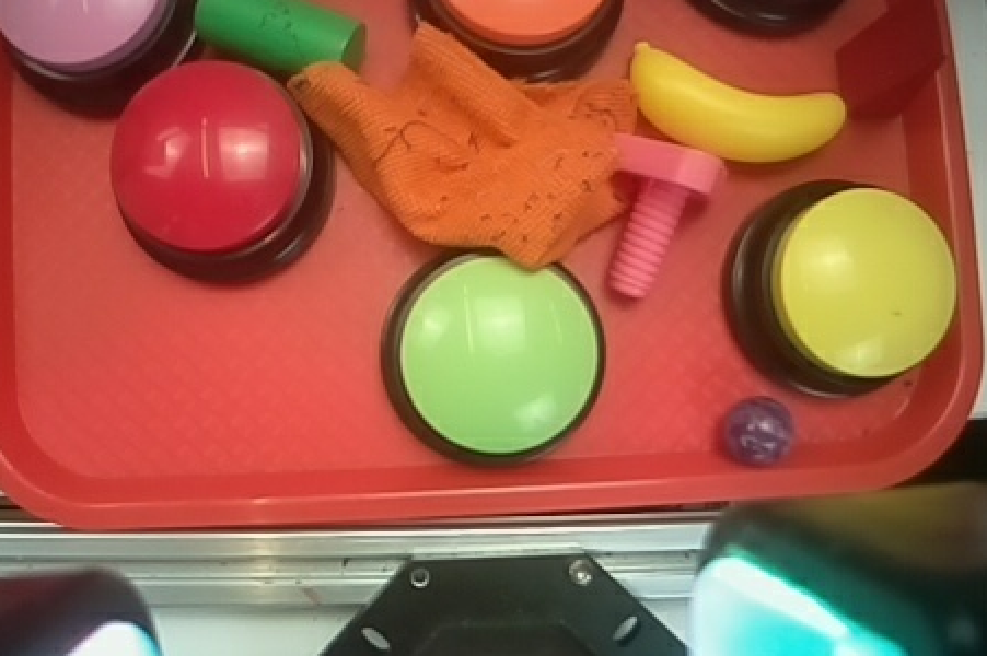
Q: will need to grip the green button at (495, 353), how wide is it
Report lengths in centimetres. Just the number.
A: 7.9
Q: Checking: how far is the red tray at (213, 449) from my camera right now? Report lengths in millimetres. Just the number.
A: 281
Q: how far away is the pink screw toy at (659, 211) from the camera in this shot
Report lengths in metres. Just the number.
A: 0.264
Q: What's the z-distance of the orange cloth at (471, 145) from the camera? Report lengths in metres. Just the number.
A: 0.266
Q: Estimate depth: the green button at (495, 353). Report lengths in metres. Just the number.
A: 0.255
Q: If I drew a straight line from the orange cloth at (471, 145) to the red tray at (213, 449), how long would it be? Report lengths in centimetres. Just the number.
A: 15.3
